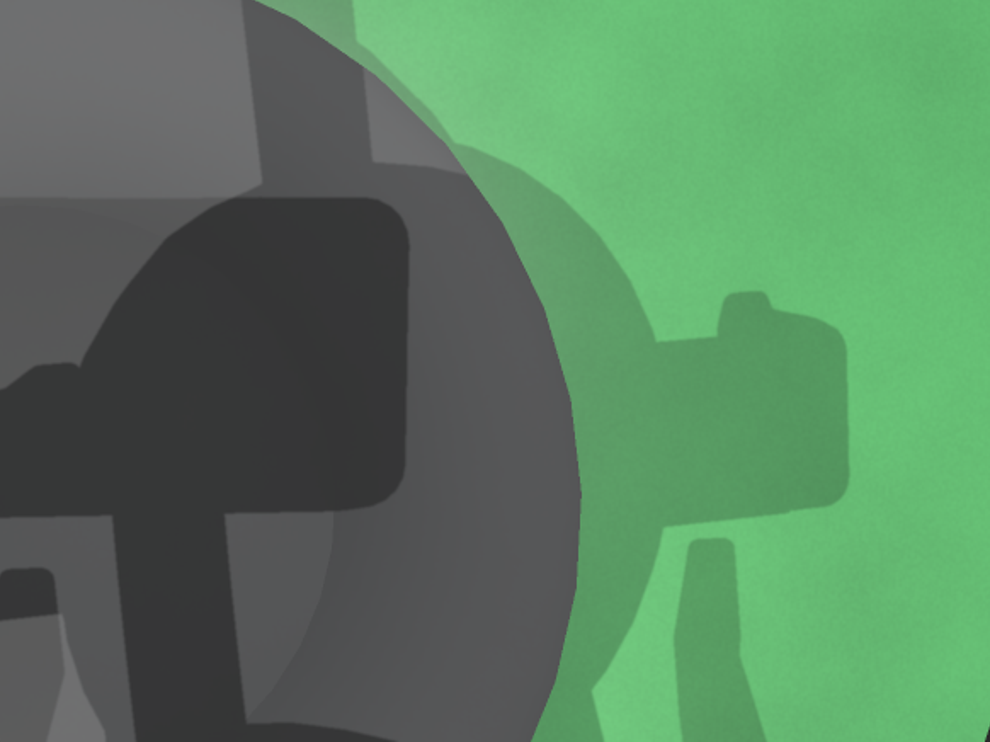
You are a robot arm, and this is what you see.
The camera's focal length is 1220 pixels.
- Compute the left/right, up/down and forward/back components of the move to the plate near x=85, y=370, in the hand frame.
A. left 5.1 centimeters / up 0.1 centimeters / forward 6.4 centimeters
B. right 5.1 centimeters / up 0.1 centimeters / forward 6.4 centimeters
- A
- Does the robot need to move its hand up or down, as its camera sees things, to point at the point at x=431, y=177?
A. up
B. down
- A
- pointing line of jaws within 1 centimeter of the point at x=502, y=562
A. Yes
B. No
- B
- Determine the axial distance between the fingertips and the point at x=502, y=562.
A. 5.2 centimeters
B. 3.4 centimeters
- A
